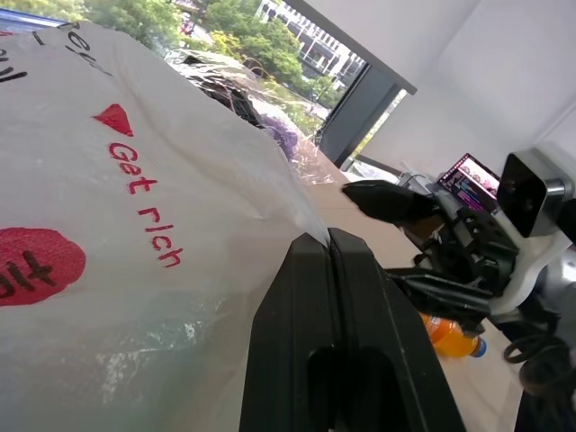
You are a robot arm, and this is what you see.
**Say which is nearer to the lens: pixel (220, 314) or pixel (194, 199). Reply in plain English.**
Between pixel (220, 314) and pixel (194, 199), the one that comes first in depth is pixel (220, 314).

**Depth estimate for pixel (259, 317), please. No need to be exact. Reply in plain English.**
The distance between the camera and pixel (259, 317) comes out to 7 cm.

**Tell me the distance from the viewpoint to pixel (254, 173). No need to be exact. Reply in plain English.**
The distance between the lens and pixel (254, 173) is 12 cm.

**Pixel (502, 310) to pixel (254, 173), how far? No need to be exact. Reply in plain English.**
Going straight from pixel (502, 310) to pixel (254, 173) covers 17 cm.

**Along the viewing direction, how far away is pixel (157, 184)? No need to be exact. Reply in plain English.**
In camera coordinates, pixel (157, 184) has a depth of 11 cm.

